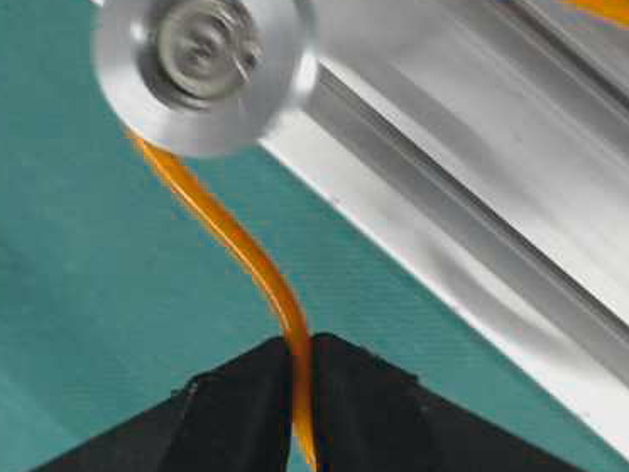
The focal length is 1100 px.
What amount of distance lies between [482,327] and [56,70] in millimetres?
109

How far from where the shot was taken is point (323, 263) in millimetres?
238

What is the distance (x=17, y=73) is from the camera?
0.802ft

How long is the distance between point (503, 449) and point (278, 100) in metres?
0.08

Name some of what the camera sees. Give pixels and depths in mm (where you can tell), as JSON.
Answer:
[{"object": "rubber", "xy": [257, 257]}, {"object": "shaft", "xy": [207, 46], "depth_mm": 168}]

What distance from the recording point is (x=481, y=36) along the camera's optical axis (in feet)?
0.65

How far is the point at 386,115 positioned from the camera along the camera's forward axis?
0.20 m

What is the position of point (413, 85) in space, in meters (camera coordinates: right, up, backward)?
(0.018, 0.027, -0.200)

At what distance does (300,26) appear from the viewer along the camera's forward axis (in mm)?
162

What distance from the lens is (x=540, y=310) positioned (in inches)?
8.02

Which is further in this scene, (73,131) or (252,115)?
(73,131)

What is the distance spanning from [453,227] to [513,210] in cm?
1.1

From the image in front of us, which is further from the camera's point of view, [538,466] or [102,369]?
[102,369]

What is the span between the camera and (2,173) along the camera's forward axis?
0.820 ft

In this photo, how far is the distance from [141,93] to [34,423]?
12.1 centimetres

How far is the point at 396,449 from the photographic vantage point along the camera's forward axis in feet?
0.32

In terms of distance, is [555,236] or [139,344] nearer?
[555,236]

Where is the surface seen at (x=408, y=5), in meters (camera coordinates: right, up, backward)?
(0.017, 0.041, -0.198)
